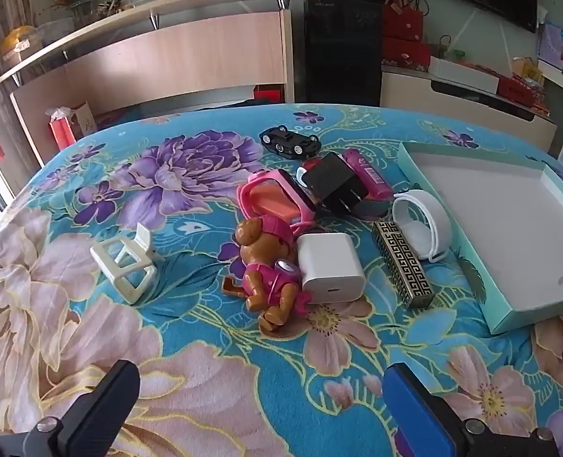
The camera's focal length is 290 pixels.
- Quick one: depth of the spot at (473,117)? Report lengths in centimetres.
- The camera is 125.7cm from the spot at (473,117).
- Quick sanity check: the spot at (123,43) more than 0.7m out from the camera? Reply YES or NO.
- YES.
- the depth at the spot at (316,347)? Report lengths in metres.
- I'd say 0.165m.
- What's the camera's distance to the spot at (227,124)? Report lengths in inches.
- The depth is 16.7in.
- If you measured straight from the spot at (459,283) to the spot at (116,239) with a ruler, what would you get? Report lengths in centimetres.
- I get 27.6cm.
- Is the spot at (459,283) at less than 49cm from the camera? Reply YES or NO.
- YES.
